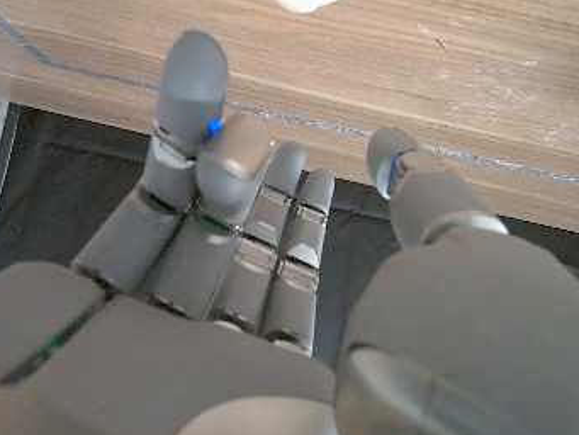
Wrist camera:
Question: Could you check which is nearer to the camera, pixel (354, 252) or pixel (94, 362)?
Answer: Of pixel (354, 252) and pixel (94, 362), the camera is closer to pixel (94, 362).

Question: Could you check which is nearer to the camera, pixel (333, 33) or pixel (384, 119)?
Answer: Of pixel (333, 33) and pixel (384, 119), the camera is closer to pixel (333, 33).

Question: Could you check which is nearer to the camera, pixel (197, 238) or pixel (500, 388)?
Answer: Of pixel (197, 238) and pixel (500, 388), the camera is closer to pixel (500, 388).

Question: I need the actual distance from pixel (354, 252) to pixel (500, 388), not the on-screen one. (Unit: inches)
Answer: The actual distance between pixel (354, 252) and pixel (500, 388) is close to 25.0 inches.

Question: Estimate the distance from the camera to pixel (36, 322). (Unit: inches)
Answer: The z-distance from the camera to pixel (36, 322) is 2.4 inches.

Question: How far would I have to move to get from pixel (94, 362) to pixel (333, 33) in a straight line? (Unit: inches)
Answer: The actual distance between pixel (94, 362) and pixel (333, 33) is close to 10.0 inches.

Question: How far is pixel (384, 119) away from pixel (36, 322)? (Unit: inches)
Answer: Straight-line distance, pixel (384, 119) to pixel (36, 322): 14.8 inches.

